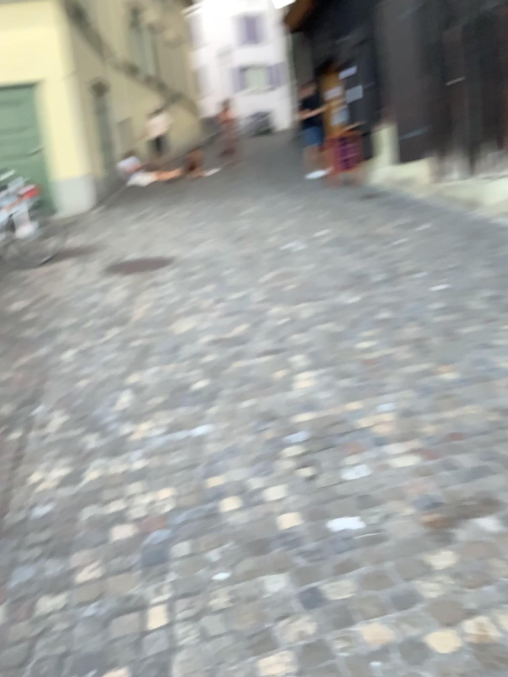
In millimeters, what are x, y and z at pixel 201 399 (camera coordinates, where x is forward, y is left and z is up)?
(3550, 269, -319)

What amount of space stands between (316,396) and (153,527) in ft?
4.05

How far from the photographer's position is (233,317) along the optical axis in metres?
4.98

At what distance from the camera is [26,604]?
214 cm

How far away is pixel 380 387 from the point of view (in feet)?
11.3

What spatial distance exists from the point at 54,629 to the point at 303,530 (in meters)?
0.83

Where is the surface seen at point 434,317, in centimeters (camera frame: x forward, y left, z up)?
(444, -117, 14)

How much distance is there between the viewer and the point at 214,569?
2.17 metres

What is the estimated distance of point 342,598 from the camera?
6.42ft

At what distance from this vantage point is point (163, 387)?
3.79m

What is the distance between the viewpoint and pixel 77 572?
2.25 m

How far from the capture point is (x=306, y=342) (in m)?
4.24

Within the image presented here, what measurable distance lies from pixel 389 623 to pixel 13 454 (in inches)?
79.9

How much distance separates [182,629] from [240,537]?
45 centimetres

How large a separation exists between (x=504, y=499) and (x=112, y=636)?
4.41 ft

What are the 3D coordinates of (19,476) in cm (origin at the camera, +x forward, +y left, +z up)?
(297, 101, -60)

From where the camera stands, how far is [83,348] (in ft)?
15.3
